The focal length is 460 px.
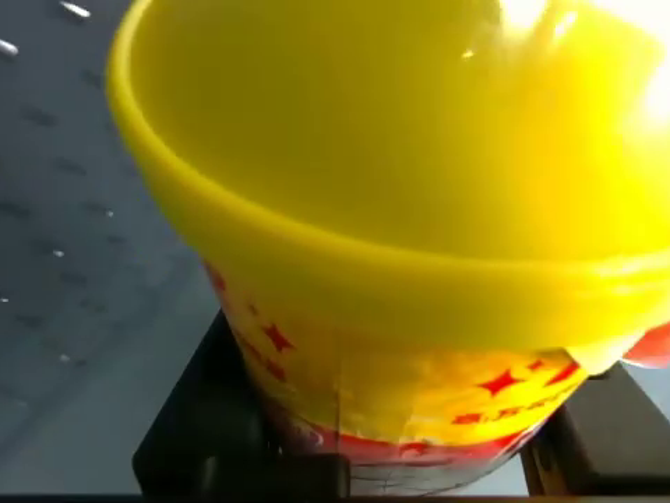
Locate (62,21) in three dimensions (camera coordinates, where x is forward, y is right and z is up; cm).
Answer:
(15.5, -8.9, 7.5)

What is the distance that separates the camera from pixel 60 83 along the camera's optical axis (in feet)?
0.539

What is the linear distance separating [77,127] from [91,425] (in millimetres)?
153

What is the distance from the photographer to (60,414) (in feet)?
0.795

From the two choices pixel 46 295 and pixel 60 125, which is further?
pixel 46 295

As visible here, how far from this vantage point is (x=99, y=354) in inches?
9.80

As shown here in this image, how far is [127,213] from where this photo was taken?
0.725ft

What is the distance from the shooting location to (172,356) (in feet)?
0.853

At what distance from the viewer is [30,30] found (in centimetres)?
14.8

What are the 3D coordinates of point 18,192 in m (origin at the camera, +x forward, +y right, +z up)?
(0.170, -0.114, 0.021)

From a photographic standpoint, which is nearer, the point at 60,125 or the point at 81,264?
the point at 60,125

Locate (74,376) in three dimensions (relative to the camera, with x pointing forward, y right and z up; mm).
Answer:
(241, -135, -65)

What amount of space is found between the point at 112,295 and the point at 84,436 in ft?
0.240

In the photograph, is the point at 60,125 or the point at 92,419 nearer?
the point at 60,125

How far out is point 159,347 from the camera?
0.862 ft

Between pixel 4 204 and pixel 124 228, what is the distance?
60mm

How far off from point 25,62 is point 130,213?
83mm

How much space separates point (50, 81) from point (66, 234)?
6.4 centimetres

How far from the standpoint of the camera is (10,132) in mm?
157

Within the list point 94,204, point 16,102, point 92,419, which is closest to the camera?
point 16,102

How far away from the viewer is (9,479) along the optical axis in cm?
22.5

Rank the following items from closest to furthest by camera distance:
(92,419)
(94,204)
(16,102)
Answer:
(16,102), (94,204), (92,419)

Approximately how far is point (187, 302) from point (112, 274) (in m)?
0.056
